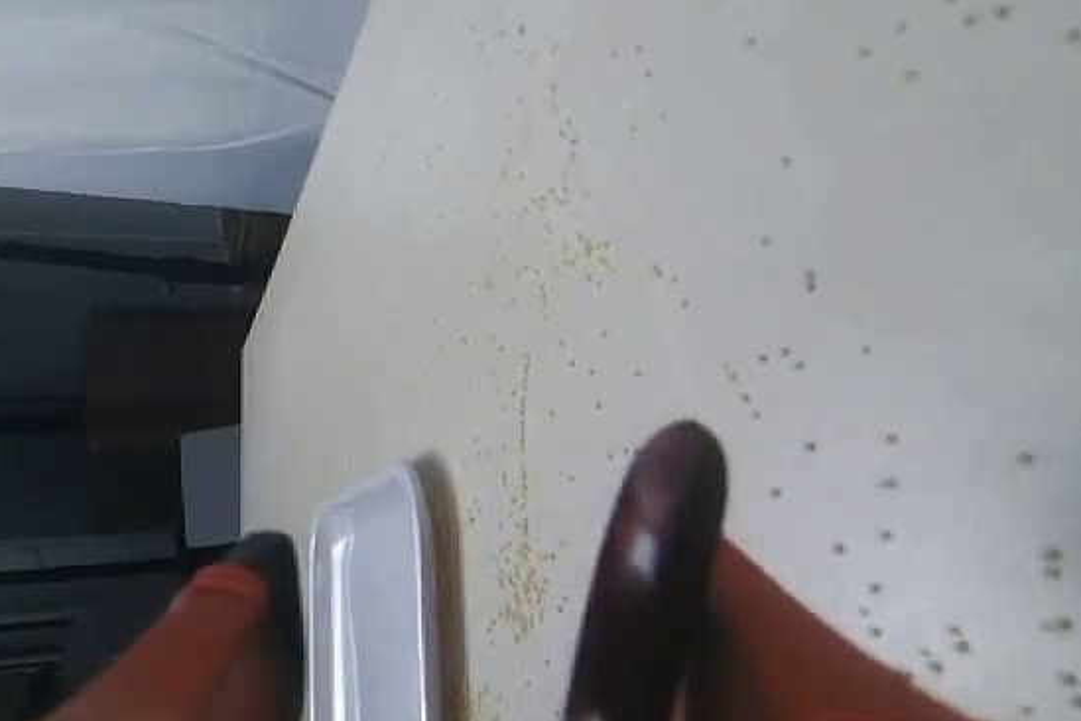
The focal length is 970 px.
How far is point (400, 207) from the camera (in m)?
0.410
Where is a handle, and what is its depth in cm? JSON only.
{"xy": [646, 613], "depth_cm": 8.8}
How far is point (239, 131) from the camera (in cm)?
78.2
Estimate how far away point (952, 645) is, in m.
0.132
